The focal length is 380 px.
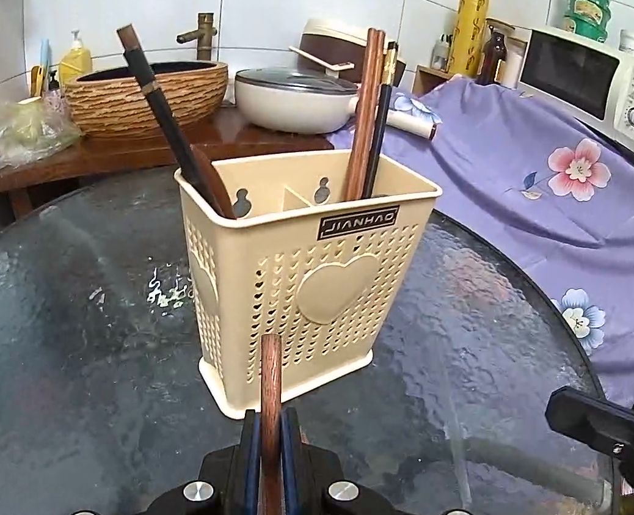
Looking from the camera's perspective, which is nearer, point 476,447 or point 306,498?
point 306,498

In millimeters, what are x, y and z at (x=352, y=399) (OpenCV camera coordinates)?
(28, 107, 270)

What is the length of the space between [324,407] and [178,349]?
12.6 cm

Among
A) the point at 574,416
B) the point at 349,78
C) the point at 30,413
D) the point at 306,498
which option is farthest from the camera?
the point at 349,78

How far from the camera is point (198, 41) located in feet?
2.933

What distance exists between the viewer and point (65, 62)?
768 millimetres

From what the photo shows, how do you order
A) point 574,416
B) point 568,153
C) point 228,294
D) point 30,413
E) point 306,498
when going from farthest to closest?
1. point 568,153
2. point 30,413
3. point 228,294
4. point 574,416
5. point 306,498

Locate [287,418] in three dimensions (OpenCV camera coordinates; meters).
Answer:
(-0.008, 0.050, 0.109)

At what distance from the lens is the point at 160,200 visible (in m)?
0.497

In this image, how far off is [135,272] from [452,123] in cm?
88.5

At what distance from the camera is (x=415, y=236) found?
0.757 feet

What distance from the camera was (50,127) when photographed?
63.1cm

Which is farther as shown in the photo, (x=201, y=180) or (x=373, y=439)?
(x=373, y=439)

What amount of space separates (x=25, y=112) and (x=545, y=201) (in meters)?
1.182

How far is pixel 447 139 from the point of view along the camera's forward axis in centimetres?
80.5

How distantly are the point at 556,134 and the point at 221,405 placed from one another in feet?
3.131

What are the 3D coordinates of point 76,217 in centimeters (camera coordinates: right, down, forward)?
(-32.5, -6.8, 43.7)

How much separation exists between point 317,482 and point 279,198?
0.612ft

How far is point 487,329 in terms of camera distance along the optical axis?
370 millimetres

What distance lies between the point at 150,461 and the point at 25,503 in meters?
0.098

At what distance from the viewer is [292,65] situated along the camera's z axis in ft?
3.626

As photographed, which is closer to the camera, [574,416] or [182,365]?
[574,416]

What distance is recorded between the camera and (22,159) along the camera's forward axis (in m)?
0.598
